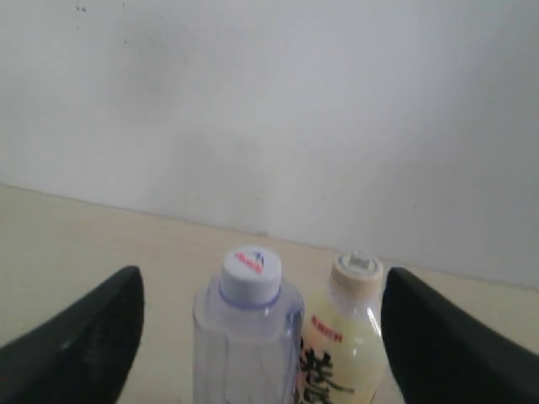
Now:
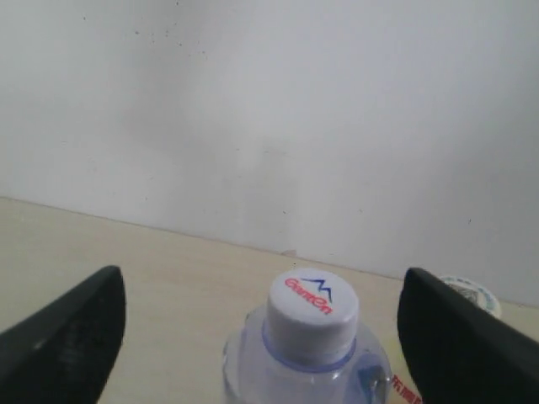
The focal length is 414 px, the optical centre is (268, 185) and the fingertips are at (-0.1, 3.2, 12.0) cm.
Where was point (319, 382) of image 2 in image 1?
[254, 315]
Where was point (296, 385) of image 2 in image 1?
[240, 317]
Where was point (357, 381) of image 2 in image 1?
[280, 314]
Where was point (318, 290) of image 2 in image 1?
[255, 260]
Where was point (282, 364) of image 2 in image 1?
[230, 305]
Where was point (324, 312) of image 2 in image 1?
[257, 273]
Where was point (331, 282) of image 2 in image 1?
[264, 255]
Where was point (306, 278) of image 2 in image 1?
[248, 252]
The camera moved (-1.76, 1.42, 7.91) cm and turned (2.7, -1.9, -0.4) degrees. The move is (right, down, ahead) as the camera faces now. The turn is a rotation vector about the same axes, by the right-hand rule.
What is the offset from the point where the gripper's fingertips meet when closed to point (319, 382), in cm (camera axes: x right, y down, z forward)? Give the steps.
Match in image 1: (254, 315)
Lens distortion: small
Without the rotation = (254, 315) rotated by (-2.7, 1.9, 0.4) degrees = (267, 337)
Parallax in x = 267 - 319 = -52 px
Pixels from centre = 267 - 268 = -1 px
Depth = (focal length × move right - pixels from centre × move ahead) / parallax = (414 × (-1.76) - (-1) × 7.91) / (-52) = (-728.64 - (-7.91)) / (-52) = -720.73 / (-52) = 13.9 cm
Right of the camera = (x - centre x) × depth / focal length = (319 - 268) × 13.9 / 414 = 1.7 cm
Down from the camera = (y - centre y) × depth / focal length = (382 - 185) × 13.9 / 414 = 6.6 cm
Offset = (right, down, depth) - fingertips = (1.7, 6.6, 13.9) - (-0.1, 3.2, 12.0) = (1.8, 3.4, 1.9) cm
Would the fingertips close on that exact spot? no
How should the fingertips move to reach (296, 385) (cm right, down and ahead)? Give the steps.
Match in image 1: (240, 317)
Lens distortion: small
Without the rotation = (240, 317) rotated by (-2.7, 1.9, 0.4) degrees = (252, 338)
Parallax in y = 338 - 385 = -47 px
Pixels from centre = 338 - 185 = 153 px
Depth = (focal length × move down - pixels from centre × move ahead) / parallax = (414 × 1.42 - 153 × 7.91) / (-47) = (587.88 - 1210.23) / (-47) = -622.35 / (-47) = 13.2 cm
Right of the camera = (x - centre x) × depth / focal length = (296 - 268) × 13.2 / 414 = 0.9 cm
Down from the camera = (y - centre y) × depth / focal length = (385 - 185) × 13.2 / 414 = 6.4 cm
Offset = (right, down, depth) - fingertips = (0.9, 6.4, 13.2) - (-0.1, 3.2, 12.0) = (1.0, 3.2, 1.2) cm
Would the fingertips close on that exact spot? no
